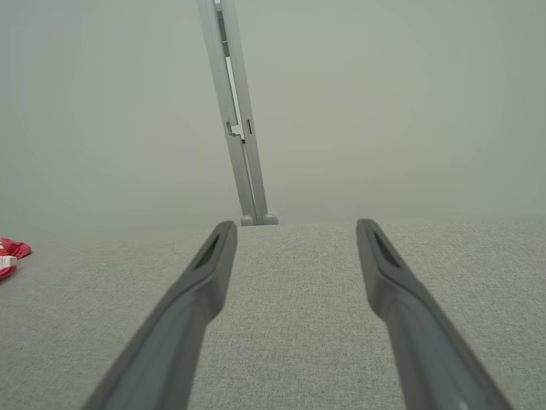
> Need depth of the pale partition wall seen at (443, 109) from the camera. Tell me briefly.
About 0.675 metres.
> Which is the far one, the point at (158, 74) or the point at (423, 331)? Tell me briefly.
Farther: the point at (158, 74)
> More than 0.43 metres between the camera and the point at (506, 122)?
yep
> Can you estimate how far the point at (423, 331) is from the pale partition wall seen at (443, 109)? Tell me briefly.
It's about 0.752 metres.
